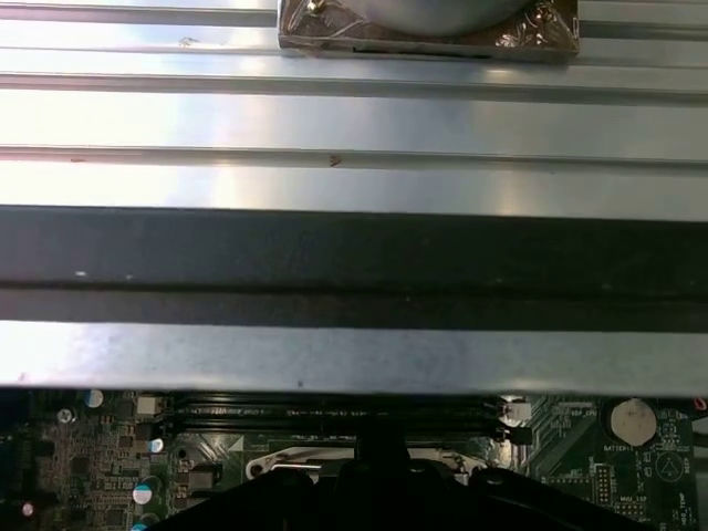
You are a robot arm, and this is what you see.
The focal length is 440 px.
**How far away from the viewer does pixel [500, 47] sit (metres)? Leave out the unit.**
0.229

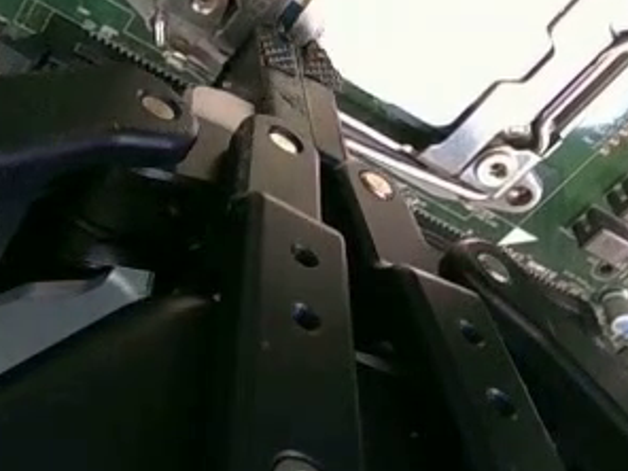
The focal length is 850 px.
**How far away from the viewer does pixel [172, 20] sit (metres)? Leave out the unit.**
0.151

